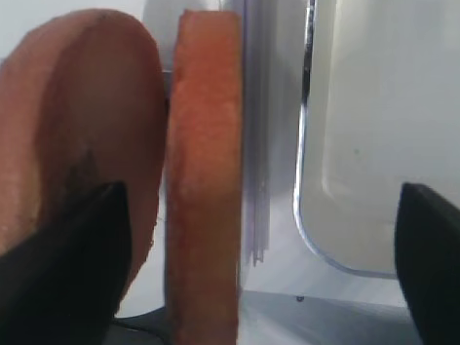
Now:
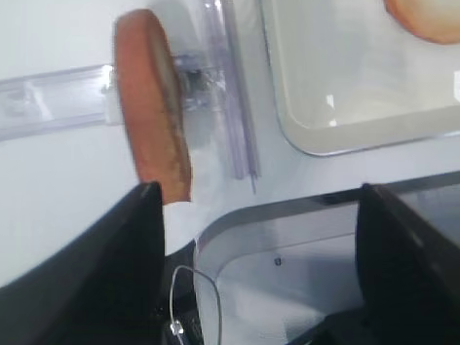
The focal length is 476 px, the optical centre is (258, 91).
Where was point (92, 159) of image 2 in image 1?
hidden
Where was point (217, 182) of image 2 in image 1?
hidden
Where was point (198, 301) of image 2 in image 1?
hidden
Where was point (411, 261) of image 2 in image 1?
on the gripper
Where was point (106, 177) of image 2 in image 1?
hidden
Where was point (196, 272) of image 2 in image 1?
hidden
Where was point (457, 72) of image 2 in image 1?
out of view
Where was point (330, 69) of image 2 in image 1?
[404, 142]
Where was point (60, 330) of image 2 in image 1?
on the gripper
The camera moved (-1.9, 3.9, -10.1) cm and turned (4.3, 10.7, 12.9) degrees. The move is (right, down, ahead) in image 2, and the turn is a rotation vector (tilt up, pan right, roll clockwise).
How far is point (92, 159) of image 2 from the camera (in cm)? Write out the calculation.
In image 1: hidden, so can't triangulate
Depth by eye ≈ 29.0 cm
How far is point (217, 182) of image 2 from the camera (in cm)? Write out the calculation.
In image 1: hidden, so can't triangulate
Depth by eye ≈ 30.6 cm
